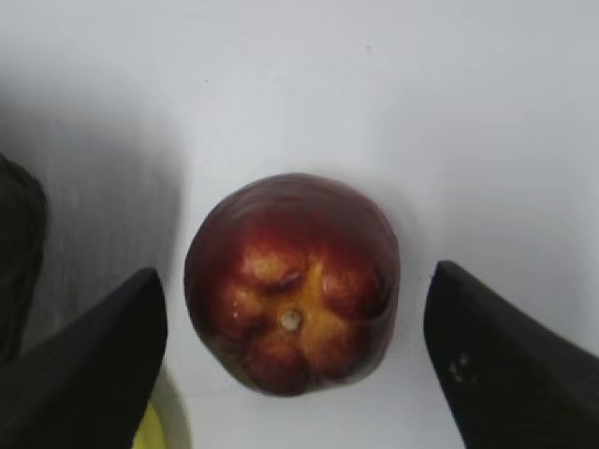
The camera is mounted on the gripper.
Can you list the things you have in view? A shiny dark red round fruit, part of something yellow, a dark brown object at the left edge, a pale surface and my two dark gripper fingers.
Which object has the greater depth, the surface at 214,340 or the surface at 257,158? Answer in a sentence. Of the surface at 214,340 and the surface at 257,158, the more distant from the viewpoint is the surface at 257,158.
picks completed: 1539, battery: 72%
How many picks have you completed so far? I've completed 1539 picks.
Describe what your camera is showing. A glossy, dark red, plum-like fruit sits on a pale surface between two dark gripper fingers, with parts of a dark brown object and something yellow showing on the left.
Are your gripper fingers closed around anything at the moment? No, they're open and empty.
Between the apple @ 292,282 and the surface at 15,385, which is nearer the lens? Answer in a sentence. Measured from the camera, the closer of the surface at 15,385 and the apple @ 292,282 is the surface at 15,385.
